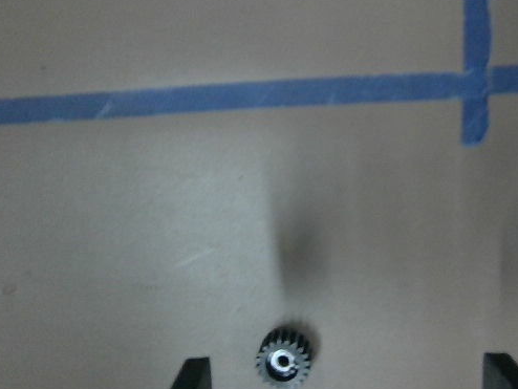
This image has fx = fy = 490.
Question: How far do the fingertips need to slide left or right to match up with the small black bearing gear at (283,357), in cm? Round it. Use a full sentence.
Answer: The left/right gap between the gripper fingers and the small black bearing gear at (283,357) measures 2 cm left.

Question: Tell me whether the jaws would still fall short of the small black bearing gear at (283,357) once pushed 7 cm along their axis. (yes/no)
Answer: No.

